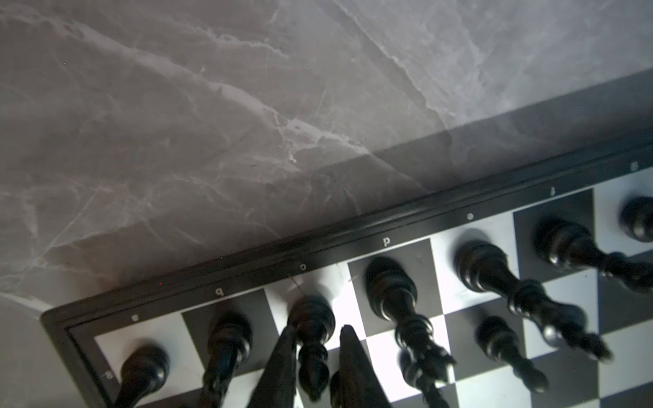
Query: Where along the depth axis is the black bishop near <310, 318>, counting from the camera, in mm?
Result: 103
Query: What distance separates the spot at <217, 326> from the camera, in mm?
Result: 108
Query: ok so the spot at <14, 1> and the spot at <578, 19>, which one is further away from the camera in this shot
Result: spot at <578, 19>
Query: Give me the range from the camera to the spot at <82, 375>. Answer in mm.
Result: 107
